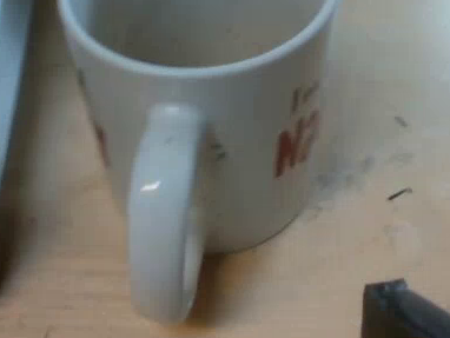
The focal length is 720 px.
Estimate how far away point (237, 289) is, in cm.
25.8
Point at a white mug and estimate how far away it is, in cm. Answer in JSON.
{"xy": [198, 0], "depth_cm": 25.8}
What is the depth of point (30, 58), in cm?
33.9
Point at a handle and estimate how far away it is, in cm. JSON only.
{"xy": [164, 206], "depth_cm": 18.5}
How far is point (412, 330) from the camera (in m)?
0.09
